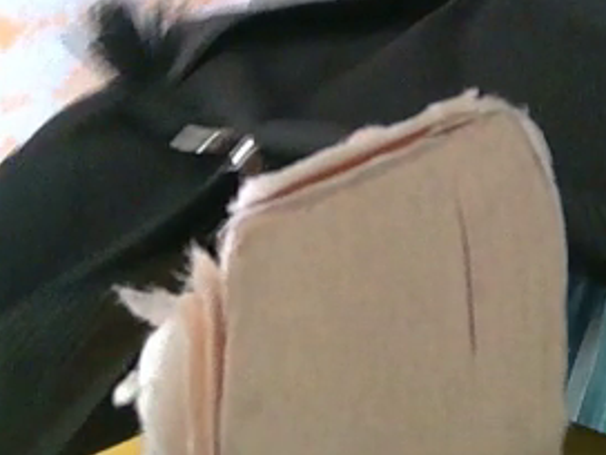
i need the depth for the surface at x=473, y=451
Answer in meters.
0.056
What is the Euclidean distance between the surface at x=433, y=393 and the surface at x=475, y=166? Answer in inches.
0.6
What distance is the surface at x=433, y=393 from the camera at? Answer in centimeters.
5.6
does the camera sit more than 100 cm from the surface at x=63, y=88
Nope.
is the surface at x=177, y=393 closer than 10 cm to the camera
Yep.
